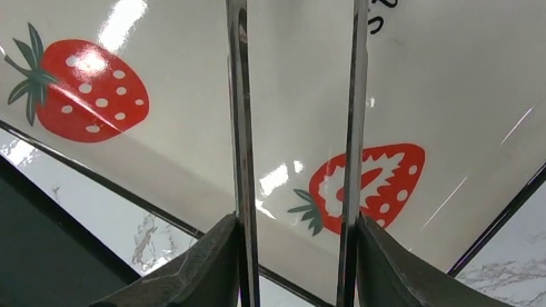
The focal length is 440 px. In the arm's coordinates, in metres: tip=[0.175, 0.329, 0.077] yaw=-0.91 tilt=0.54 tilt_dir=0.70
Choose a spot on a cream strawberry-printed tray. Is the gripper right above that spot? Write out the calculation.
Cream strawberry-printed tray: at (516, 6)
Going straight down, the gripper lands at: (301, 167)
Offset right in the picture: about 0.091 m
Offset up in the picture: about 0.071 m
Picture right, in the arm's axes = (cos(yaw), sin(yaw)) = (cos(-0.91), sin(-0.91)) = (0.614, -0.790)
Picture up, in the arm's axes = (-sin(yaw), cos(yaw)) = (0.790, 0.614)
Move = offset right * picture right + offset up * picture up = 0.091 * (0.614, -0.790) + 0.071 * (0.790, 0.614) = (0.112, -0.028) m
Target = tip + move = (0.175, 0.329) + (0.112, -0.028) = (0.287, 0.301) m
Distance to move = sqrt(0.112^2 + (-0.028)^2) = 0.115 m
Lined up (within 0.02 m)? 0.115 >= 0.02, so no
